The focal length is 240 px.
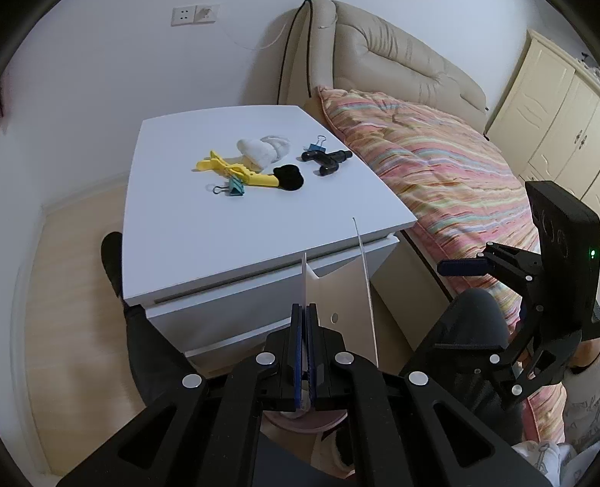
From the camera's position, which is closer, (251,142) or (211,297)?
(211,297)

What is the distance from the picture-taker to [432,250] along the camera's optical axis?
0.46 meters

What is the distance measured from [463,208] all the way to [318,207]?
44.5 cm

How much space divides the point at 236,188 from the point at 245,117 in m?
0.24

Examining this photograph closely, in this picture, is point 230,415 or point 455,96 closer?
point 230,415

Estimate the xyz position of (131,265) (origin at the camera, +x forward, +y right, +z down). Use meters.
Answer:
(0.168, -0.148, 0.017)

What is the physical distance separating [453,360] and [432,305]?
43.2cm

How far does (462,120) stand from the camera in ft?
3.38

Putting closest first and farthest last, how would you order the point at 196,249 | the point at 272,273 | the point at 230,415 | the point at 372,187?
1. the point at 230,415
2. the point at 196,249
3. the point at 272,273
4. the point at 372,187

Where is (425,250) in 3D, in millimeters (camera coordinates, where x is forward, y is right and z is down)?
(475, 282, 13)

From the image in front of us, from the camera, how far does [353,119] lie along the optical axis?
633 mm

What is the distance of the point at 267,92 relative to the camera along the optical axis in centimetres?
88.7

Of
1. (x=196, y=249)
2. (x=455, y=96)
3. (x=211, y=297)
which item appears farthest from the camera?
(x=455, y=96)

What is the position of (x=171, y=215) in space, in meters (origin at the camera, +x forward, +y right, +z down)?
(0.211, -0.130, -0.029)

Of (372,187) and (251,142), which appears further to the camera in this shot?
(372,187)

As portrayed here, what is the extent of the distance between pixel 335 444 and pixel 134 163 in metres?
0.63

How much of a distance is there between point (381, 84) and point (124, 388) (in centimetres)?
135.2

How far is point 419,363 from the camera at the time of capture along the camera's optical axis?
0.33 meters

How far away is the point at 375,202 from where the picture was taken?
0.966 ft

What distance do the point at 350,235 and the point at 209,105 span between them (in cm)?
93.3

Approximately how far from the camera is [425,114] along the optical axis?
0.76 meters

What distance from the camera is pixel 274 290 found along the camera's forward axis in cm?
26.2

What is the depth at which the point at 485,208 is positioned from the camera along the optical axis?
1.867 feet
